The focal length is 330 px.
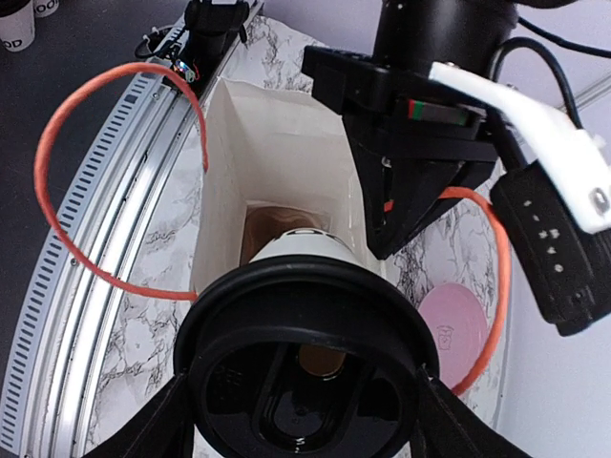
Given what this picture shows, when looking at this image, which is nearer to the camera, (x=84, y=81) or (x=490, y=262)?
(x=84, y=81)

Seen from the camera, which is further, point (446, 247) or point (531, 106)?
point (446, 247)

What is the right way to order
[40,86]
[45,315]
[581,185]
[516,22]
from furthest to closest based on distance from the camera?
[40,86], [45,315], [516,22], [581,185]

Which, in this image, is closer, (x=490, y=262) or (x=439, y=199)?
(x=439, y=199)

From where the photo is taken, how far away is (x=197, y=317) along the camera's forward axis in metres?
0.09

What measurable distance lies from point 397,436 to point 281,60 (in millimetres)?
611

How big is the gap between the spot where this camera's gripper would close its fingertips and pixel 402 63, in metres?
0.12

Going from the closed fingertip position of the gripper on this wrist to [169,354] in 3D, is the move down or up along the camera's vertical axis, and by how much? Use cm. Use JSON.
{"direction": "down", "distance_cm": 10.3}

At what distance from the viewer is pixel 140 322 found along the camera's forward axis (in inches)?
14.12

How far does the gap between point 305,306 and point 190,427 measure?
0.04 metres

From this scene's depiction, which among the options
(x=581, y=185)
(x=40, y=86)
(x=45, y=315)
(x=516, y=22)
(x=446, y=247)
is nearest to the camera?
(x=581, y=185)

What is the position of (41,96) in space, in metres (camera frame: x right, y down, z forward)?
(-0.400, -0.203, 0.378)

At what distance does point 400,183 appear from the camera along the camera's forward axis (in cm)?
13.1

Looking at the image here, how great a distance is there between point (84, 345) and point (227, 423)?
13.74 inches

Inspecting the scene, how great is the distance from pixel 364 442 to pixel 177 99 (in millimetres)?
504

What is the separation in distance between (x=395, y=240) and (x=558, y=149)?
97 mm

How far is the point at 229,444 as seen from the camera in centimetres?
8.5

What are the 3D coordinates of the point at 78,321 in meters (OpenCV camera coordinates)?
(-0.268, 0.115, 0.331)

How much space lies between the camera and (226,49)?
0.52 metres

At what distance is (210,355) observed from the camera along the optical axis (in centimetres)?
7.9

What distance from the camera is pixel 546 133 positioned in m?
0.07

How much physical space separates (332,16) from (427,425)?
2.406ft

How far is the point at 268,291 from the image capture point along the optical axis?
3.48 inches

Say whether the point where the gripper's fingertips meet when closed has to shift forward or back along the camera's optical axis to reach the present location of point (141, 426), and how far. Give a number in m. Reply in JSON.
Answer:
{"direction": "back", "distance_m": 0.032}

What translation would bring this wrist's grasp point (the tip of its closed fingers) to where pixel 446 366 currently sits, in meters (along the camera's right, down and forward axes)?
(0.254, 0.189, 0.399)

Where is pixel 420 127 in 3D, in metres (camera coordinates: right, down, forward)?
(0.041, -0.033, 0.101)

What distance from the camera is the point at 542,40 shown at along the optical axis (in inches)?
19.13
